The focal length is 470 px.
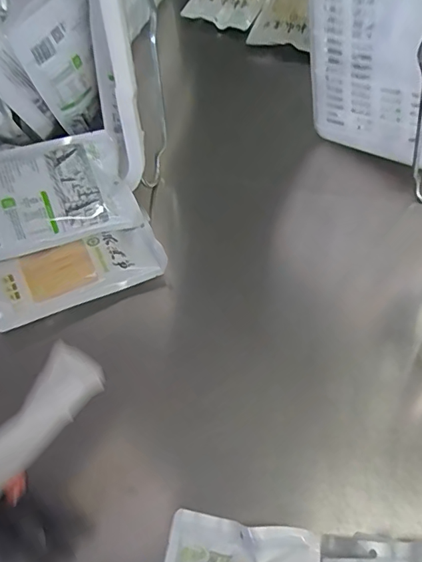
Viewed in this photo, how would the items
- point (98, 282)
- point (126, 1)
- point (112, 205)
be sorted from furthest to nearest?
1. point (126, 1)
2. point (112, 205)
3. point (98, 282)

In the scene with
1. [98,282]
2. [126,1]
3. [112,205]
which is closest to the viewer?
[98,282]

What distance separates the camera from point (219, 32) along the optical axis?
1091mm

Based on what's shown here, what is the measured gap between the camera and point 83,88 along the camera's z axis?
735mm

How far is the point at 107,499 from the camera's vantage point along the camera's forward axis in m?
0.523

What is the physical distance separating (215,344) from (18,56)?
1.868 feet

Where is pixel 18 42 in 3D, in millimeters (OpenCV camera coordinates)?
(-244, -300, 651)

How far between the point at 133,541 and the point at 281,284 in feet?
1.818

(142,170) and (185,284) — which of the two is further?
(185,284)

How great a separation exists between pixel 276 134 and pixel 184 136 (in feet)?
1.221

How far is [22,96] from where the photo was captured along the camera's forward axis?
0.740 m

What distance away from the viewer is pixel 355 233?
2.834ft

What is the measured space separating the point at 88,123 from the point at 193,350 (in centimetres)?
44.5

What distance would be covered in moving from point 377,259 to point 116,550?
1.978ft

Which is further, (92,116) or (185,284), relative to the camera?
(185,284)

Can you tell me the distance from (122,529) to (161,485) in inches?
2.63

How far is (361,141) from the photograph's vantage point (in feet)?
2.607

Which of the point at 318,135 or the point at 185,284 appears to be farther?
the point at 185,284

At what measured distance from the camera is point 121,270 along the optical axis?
2.162 ft

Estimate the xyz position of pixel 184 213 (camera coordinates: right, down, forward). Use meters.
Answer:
(-0.052, -0.130, 0.955)

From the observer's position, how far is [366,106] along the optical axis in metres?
0.747

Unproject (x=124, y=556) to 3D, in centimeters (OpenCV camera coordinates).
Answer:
(-9.9, 31.5, 51.3)

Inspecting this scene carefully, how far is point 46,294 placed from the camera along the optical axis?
2.113ft
